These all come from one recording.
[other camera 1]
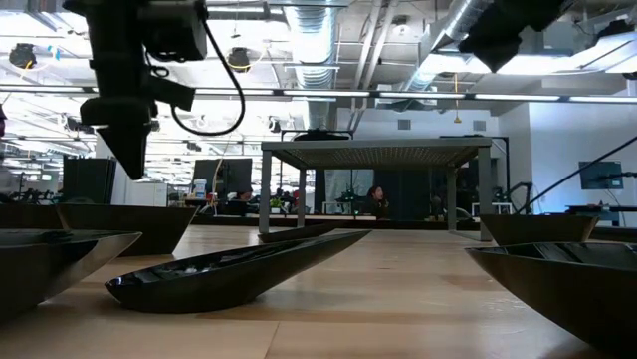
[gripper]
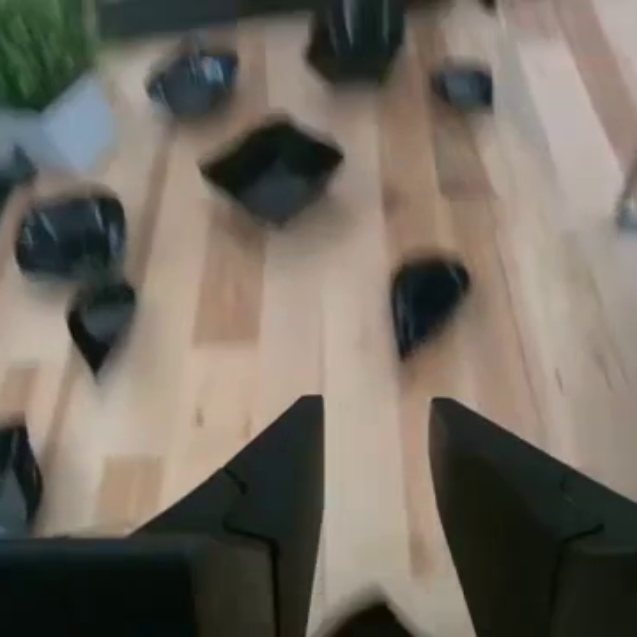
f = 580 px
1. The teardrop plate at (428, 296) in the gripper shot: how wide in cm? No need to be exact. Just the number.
4
